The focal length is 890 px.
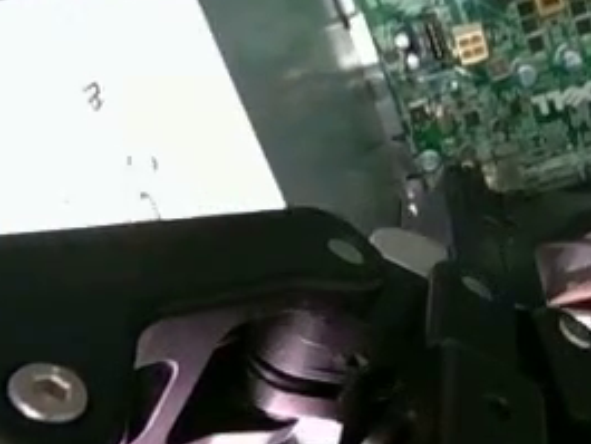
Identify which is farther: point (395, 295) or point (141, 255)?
point (395, 295)

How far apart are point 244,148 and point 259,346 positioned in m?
0.092

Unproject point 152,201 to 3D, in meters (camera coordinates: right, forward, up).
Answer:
(-0.032, 0.207, 0.004)

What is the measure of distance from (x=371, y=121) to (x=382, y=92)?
12 millimetres

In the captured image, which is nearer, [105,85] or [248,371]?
[248,371]

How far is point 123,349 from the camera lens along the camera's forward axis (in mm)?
83

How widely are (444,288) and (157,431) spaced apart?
0.134 ft

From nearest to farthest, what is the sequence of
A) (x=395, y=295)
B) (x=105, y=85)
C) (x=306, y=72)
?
(x=395, y=295), (x=105, y=85), (x=306, y=72)

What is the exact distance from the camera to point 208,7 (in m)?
0.189

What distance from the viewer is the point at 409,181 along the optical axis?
1.154ft

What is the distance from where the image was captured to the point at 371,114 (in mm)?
338

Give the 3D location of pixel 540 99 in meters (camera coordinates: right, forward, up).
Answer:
(0.092, 0.327, 0.046)

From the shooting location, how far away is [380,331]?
112 millimetres

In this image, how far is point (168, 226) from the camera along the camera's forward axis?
0.340 feet

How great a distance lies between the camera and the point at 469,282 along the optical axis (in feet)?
0.389

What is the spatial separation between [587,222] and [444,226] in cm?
14.9

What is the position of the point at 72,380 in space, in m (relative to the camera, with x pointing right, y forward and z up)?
(-0.019, 0.077, -0.014)

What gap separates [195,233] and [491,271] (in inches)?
1.85

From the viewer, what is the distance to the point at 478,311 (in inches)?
4.41

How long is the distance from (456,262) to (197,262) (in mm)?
42

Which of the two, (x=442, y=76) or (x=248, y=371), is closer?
(x=248, y=371)

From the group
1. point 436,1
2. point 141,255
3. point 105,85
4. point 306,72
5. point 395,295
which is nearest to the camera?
point 141,255

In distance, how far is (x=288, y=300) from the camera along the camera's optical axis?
0.342 feet
